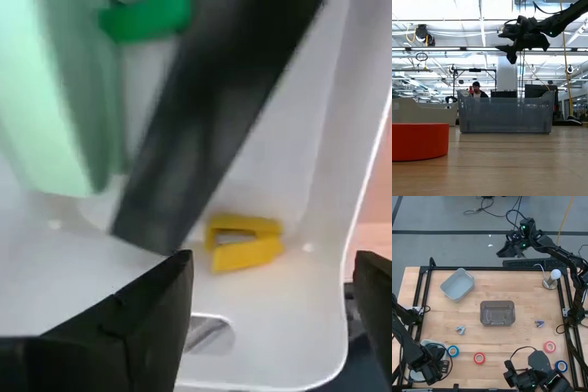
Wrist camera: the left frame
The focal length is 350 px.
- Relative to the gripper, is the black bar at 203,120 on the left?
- Yes.
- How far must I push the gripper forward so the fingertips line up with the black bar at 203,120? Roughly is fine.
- 0.03 meters.
